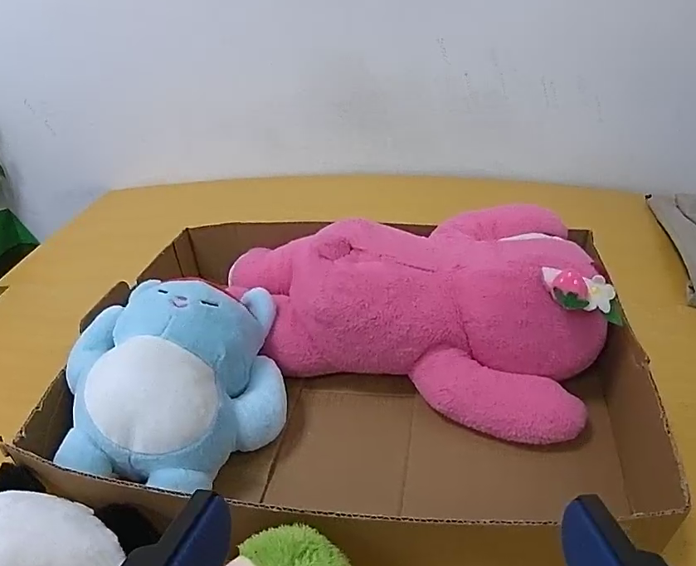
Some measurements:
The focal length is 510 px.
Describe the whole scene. An open cardboard box holds a large pink plush toy lying down and a smaller light blue plush toy on its back. In front of the box, parts of a white and black fuzzy item and a bright green fuzzy item are visible, along with two dark blue gripper tips. The box sits on a yellowish table by a pale wall.
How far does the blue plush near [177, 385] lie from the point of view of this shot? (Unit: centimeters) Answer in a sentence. The estimated depth of the blue plush near [177, 385] from the camera is 33.1 centimetres.
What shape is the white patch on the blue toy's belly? Rounded, roughly oval
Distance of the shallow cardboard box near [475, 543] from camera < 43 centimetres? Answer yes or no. Yes.
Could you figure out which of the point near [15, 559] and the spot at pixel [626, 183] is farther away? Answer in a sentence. Comparing the spot at pixel [626, 183] and the point near [15, 559], the more distant object is the spot at pixel [626, 183].
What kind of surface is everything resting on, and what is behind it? Everything rests on a yellowish table in front of a plain, slightly marked white wall.
